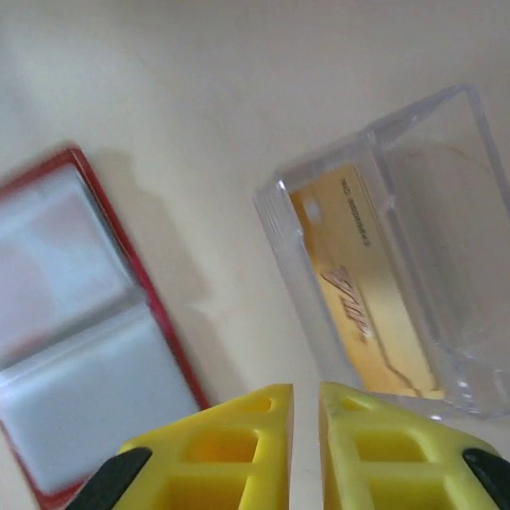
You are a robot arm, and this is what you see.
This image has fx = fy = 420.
**Question:** To centre the yellow-orange credit card at 361,288, which direction would be productive to pan, right or left?
**Answer:** right

**Question:** If the camera pans left, does the yellow-orange credit card at 361,288 leave the frame earlier or later than whatever is at the centre right now?
**Answer:** earlier

**Question:** With pixel columns counted from the left edge, is the centre column minus the holder at 58,319's column negative or positive?
**Answer:** positive

